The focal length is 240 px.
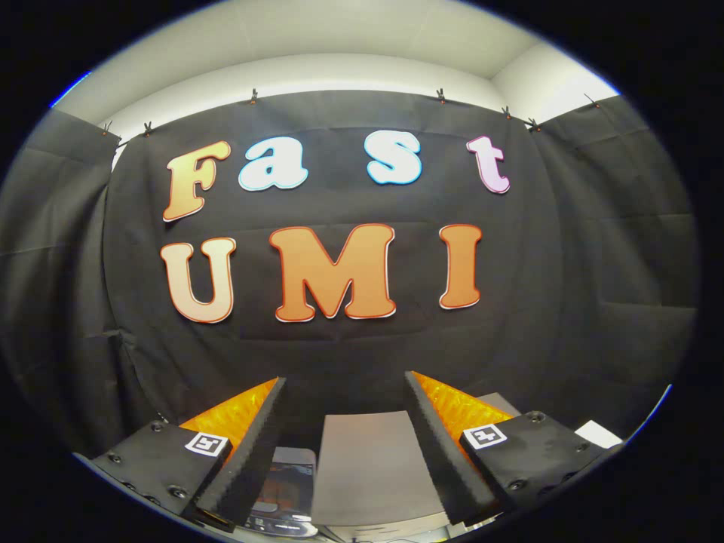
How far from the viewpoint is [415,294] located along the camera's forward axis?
785mm

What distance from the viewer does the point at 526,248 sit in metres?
0.87

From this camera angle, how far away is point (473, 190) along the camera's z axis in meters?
0.85

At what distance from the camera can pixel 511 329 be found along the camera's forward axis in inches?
32.90

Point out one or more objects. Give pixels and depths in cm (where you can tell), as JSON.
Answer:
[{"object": "black cloth wall", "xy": [336, 348], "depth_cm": 77.1}, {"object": "grey flat panel", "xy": [367, 464]}, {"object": "pale ceiling", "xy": [336, 45]}]

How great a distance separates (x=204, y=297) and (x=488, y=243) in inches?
41.89

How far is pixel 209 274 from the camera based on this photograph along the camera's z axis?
2.330 ft

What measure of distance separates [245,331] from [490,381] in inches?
39.23

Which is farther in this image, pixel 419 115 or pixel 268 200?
pixel 419 115

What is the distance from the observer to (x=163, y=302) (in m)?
0.69

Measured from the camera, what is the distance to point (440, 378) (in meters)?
0.81

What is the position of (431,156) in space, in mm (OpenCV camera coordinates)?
(284, -519, 831)

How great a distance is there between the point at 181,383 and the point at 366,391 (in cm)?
81.5

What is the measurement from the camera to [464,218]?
82.7cm

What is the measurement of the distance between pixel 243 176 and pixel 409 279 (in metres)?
0.71

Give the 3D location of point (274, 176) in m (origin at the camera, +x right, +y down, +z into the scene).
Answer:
(-0.295, -0.382, 0.742)

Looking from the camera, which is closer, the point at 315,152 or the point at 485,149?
the point at 315,152
